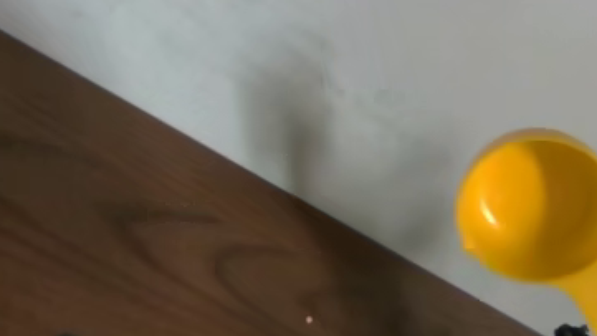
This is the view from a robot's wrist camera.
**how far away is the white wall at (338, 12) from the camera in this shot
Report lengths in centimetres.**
37.6 cm

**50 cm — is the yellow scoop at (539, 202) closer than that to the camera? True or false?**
true

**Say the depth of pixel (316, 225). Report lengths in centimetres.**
56.7 cm

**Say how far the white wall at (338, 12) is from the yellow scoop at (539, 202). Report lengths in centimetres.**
20.9 cm

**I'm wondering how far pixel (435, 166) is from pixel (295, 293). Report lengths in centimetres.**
17.9 cm

